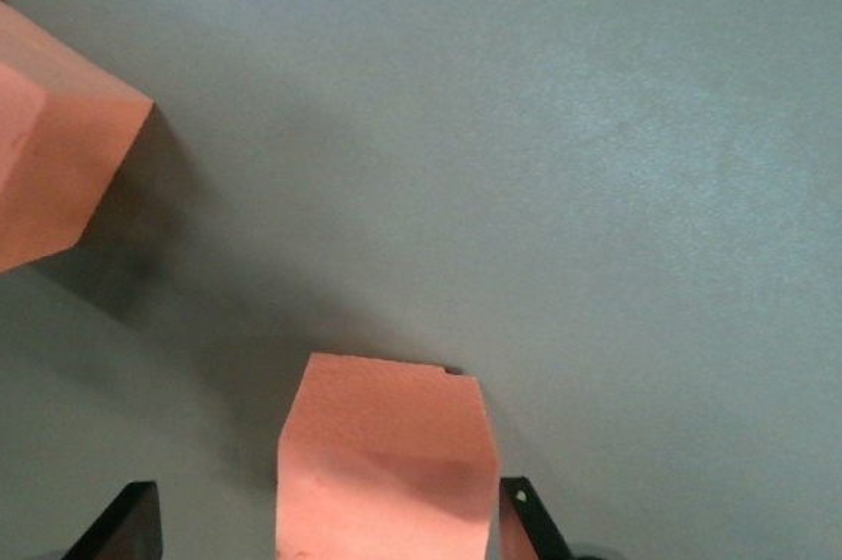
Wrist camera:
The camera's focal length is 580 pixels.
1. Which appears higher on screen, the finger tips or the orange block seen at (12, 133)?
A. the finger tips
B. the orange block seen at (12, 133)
B
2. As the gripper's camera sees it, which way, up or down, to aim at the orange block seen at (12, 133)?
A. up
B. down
A
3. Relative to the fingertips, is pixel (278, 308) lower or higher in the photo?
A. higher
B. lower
A
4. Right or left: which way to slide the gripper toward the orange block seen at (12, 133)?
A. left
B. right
A
